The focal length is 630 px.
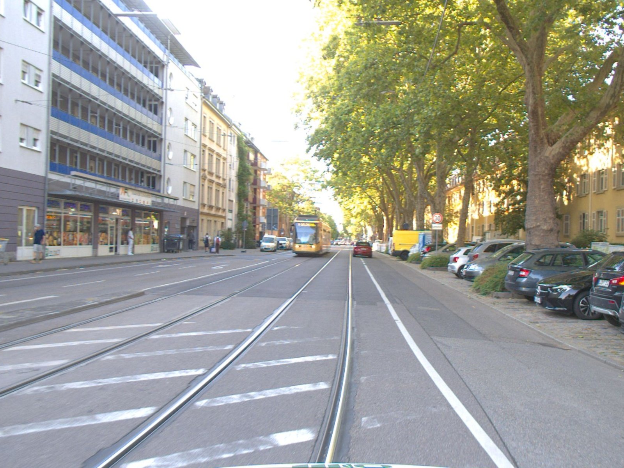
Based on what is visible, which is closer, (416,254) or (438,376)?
(438,376)

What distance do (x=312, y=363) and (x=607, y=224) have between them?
41855 millimetres

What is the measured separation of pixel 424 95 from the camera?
102 ft

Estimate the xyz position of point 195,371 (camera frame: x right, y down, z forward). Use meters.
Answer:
(-1.34, 1.51, 7.27)

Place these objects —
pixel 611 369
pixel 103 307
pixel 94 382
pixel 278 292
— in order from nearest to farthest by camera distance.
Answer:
pixel 94 382 < pixel 611 369 < pixel 103 307 < pixel 278 292

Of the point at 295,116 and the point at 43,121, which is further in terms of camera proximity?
the point at 295,116

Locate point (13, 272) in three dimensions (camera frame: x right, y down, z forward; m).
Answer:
(-11.66, 1.45, 24.55)

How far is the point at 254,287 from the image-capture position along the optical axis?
19680mm

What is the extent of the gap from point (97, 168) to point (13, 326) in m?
34.0

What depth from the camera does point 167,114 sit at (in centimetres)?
5104

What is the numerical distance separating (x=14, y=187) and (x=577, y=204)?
40.9m

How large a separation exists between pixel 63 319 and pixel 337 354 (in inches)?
212

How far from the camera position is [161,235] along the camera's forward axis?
50173 millimetres

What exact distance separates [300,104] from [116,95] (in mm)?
26637

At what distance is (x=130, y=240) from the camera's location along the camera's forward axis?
4241cm

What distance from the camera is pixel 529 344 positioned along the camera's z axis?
10546 mm

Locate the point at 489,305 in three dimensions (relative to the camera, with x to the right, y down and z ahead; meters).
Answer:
(4.91, 1.90, 17.49)

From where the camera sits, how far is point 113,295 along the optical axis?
16.7 meters

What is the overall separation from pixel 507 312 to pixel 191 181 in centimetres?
4705

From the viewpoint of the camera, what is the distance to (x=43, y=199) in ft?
101

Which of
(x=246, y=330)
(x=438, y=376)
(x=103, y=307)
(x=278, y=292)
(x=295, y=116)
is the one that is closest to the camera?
(x=438, y=376)

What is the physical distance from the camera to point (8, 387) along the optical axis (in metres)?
6.31

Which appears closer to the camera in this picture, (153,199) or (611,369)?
(611,369)
